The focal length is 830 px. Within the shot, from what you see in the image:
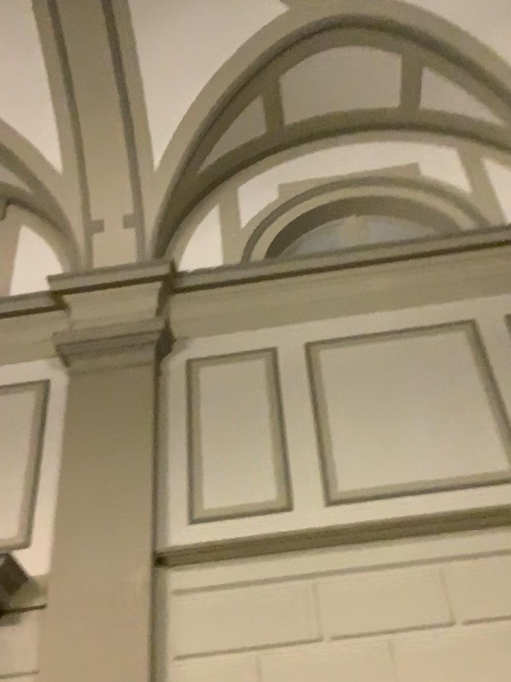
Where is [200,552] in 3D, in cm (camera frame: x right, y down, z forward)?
(-30, 114, 440)

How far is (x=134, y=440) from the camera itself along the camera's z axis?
192 inches

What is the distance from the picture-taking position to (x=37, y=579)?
430 cm

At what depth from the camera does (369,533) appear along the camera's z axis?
433 centimetres

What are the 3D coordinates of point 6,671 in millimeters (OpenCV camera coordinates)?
(-1256, 1675, 4106)

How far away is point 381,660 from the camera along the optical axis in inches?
152

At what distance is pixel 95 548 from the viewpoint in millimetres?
4374

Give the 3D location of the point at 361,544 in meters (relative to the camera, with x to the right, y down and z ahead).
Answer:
(0.56, 1.08, 4.31)

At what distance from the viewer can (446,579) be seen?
4.10 metres

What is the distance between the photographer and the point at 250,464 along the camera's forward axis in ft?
15.6

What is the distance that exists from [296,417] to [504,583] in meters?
1.55

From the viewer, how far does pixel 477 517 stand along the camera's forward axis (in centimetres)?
431

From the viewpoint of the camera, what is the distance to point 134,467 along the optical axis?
471cm
